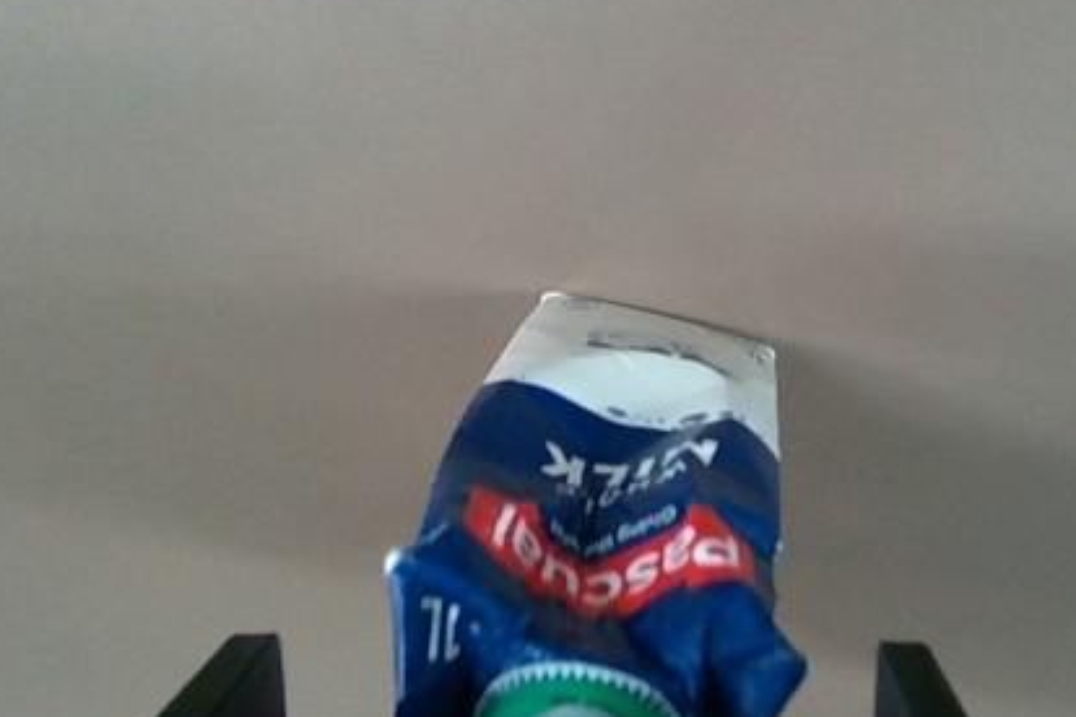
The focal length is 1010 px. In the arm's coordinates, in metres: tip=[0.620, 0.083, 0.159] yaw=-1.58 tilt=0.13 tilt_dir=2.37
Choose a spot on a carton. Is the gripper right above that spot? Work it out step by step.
Carton: at (599, 585)
Spot straight below the gripper: (590, 666)
Gap right in the image ≈ 0.001 m
Gap up in the image ≈ 0.011 m
Image right, in the arm's axes = (cos(yaw), sin(yaw)) = (cos(-1.58), sin(-1.58)) = (-0.009, -1.000)
Image up, in the arm's axes = (-sin(yaw), cos(yaw)) = (1.000, -0.009)
Move = gap right · image right + gap up · image up = 0.001 · (-0.009, -1.000) + 0.011 · (1.000, -0.009) = (0.011, -0.001) m
Goal = tip + move = (0.620, 0.083) + (0.011, -0.001) = (0.631, 0.082) m
Length of the move = √(0.011² + (-0.001)²) = 0.011 m
Lined up (within 0.02 m)? 0.011 < 0.02, so yes
